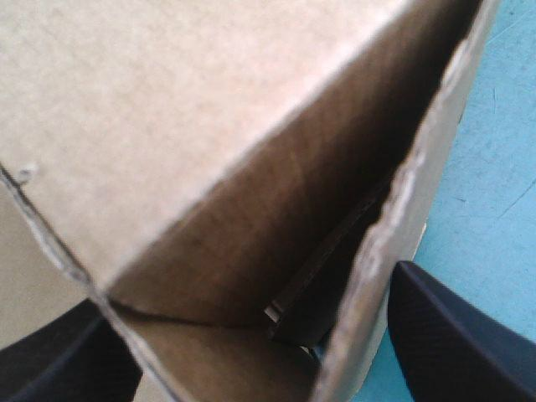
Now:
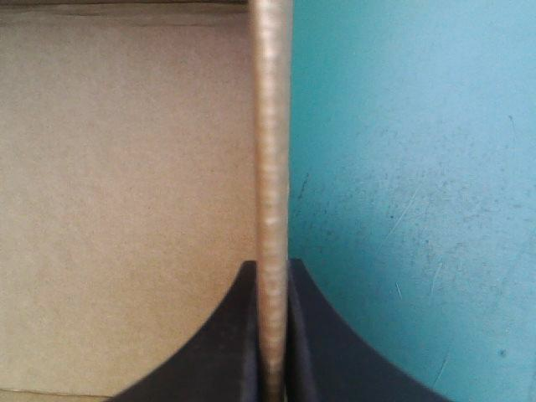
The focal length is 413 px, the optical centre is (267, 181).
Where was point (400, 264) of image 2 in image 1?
[507, 68]
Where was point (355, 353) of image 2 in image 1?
on the gripper
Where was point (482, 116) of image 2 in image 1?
out of view
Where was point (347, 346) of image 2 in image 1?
on the gripper
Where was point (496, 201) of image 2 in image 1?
out of view
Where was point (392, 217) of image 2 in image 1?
[512, 14]
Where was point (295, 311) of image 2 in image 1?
on the gripper
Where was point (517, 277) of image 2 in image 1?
out of view
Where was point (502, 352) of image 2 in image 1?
out of view
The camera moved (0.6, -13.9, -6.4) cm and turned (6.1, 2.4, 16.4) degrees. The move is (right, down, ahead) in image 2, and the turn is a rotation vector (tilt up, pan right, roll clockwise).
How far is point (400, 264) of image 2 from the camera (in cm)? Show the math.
Match in image 1: (507, 68)
Lens distortion: small
Without the rotation = (507, 68) rotated by (-6.1, -2.4, -16.4) degrees = (445, 58)
Disparity in y = 58 - 264 = -206 px
Pixels from centre = 58 - 181 = -123 px
Depth = (focal length · move down - pixels from centre · move ahead) / disparity = (413 · (-13.9) - (-123) · (-6.4)) / (-206) = (-5740.7 - 787.2) / (-206) = -6527.9 / (-206) = 31.7 cm
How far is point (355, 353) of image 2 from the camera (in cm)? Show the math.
Match in image 1: it moves with the camera, so can't triangulate
Depth ≈ 7.4 cm
